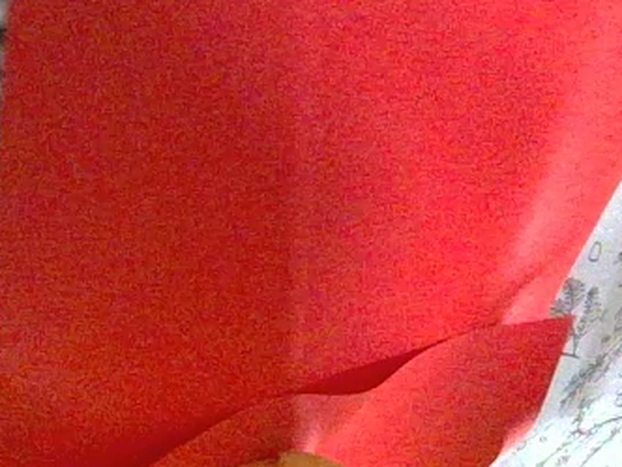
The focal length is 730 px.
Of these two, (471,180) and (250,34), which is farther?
(471,180)

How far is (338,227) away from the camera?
7.4 centimetres

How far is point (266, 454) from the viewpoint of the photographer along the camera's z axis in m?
0.09

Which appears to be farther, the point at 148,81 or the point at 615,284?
the point at 615,284

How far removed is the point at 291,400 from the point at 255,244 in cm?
2.5

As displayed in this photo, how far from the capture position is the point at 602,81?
0.319 feet

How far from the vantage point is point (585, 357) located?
0.17 meters

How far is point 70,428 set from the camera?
0.06 m

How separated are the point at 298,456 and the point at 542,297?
0.06 meters

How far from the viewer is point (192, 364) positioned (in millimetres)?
70

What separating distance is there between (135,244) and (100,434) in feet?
0.07

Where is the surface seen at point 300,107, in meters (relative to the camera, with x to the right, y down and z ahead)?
(-0.001, -0.011, 0.061)

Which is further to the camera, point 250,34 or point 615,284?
point 615,284

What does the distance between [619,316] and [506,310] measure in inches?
2.81

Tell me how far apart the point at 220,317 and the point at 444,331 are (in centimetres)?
4.5

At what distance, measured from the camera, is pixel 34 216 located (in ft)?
0.16

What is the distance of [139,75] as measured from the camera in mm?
49

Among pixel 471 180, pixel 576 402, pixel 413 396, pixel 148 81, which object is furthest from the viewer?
pixel 576 402

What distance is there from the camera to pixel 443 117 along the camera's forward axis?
76mm

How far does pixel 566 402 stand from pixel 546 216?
93 mm

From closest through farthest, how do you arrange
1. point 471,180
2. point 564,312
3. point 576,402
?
point 471,180 < point 564,312 < point 576,402

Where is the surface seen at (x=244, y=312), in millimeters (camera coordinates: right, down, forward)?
(-7, 8, 71)

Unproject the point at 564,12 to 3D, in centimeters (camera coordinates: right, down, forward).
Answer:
(2.8, -2.4, 8.1)
